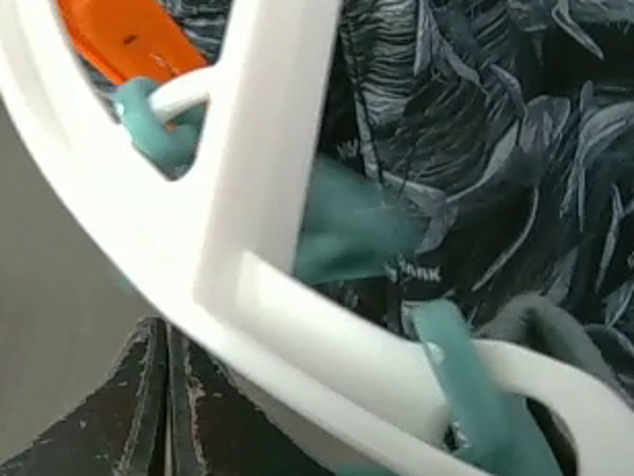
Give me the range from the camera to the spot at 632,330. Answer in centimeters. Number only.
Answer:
42.9
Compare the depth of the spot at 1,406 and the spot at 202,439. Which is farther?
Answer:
spot at 1,406
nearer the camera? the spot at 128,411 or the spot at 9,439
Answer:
spot at 128,411
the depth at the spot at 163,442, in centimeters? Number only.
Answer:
9.2
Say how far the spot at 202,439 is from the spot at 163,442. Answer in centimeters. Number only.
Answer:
0.6
